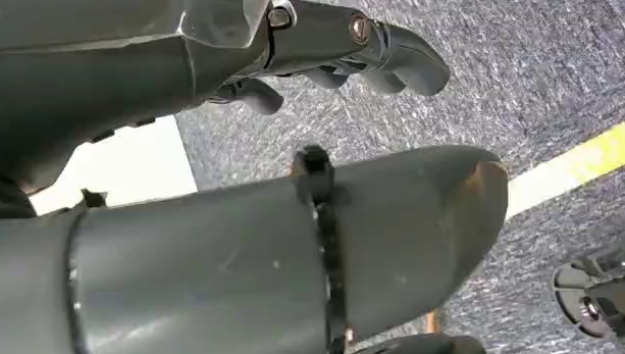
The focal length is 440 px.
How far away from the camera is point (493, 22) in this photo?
0.565m

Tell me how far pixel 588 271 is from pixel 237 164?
72.6 centimetres

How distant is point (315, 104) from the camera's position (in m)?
0.816

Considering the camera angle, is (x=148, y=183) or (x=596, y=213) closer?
(x=596, y=213)

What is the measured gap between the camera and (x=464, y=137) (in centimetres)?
60.7

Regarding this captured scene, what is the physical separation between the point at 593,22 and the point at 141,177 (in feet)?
3.085

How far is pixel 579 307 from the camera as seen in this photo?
1.607 ft

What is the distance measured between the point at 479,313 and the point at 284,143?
0.482 m

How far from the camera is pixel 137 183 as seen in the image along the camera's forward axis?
1039 millimetres

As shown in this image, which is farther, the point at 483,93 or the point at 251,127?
the point at 251,127

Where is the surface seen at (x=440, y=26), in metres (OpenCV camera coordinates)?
(0.184, -0.214, 0.621)

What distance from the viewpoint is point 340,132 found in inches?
30.59

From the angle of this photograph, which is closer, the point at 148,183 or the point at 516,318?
the point at 516,318

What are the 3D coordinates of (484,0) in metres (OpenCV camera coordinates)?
(0.227, -0.232, 0.571)

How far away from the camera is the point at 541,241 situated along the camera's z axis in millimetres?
537

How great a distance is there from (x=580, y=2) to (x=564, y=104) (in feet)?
0.377

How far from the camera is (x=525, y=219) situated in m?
0.551

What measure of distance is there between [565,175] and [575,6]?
0.196 meters

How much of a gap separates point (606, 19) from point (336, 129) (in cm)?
42.8

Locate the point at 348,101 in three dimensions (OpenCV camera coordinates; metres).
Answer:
(0.063, -0.129, 0.758)

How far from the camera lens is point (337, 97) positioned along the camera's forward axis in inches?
30.52
